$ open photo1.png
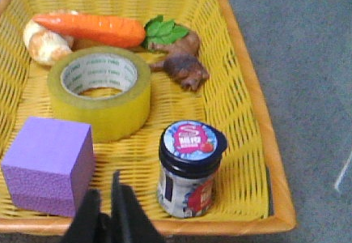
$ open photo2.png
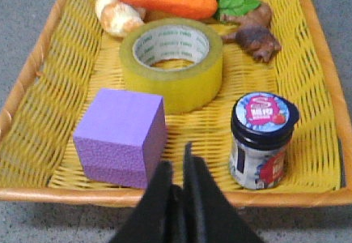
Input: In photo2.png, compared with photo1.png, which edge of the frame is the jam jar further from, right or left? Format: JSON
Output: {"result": "left"}
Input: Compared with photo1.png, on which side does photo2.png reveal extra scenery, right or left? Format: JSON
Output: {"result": "left"}
